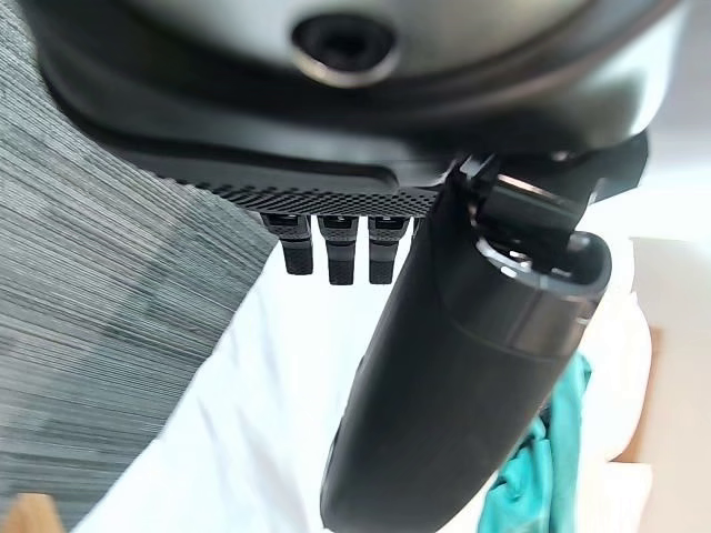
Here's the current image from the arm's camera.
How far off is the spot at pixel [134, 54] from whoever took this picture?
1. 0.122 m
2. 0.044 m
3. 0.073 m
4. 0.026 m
2

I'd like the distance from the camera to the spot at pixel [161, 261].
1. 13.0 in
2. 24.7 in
2

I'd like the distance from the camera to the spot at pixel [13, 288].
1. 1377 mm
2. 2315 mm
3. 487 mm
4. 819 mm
3

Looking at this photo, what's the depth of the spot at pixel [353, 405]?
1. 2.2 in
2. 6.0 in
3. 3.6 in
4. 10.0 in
3

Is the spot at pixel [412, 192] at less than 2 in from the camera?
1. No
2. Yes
1

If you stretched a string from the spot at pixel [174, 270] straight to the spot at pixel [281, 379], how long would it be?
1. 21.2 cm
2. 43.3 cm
2

